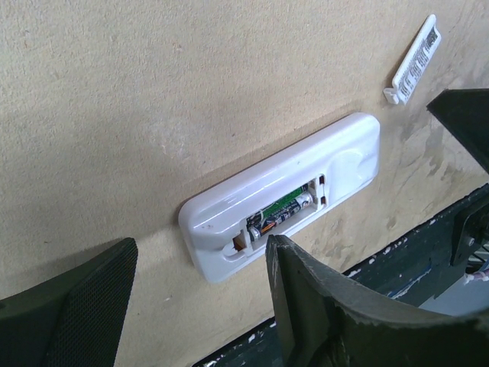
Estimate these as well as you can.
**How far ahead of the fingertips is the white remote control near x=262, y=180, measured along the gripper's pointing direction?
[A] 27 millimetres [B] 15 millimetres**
A

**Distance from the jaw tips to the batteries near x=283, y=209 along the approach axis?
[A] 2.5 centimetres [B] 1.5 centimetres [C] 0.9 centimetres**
A

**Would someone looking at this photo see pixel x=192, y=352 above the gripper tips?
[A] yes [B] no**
B

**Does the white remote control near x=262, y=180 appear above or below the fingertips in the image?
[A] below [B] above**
B

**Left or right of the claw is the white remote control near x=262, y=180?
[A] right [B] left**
A

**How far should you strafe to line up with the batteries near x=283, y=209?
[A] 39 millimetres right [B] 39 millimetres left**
A

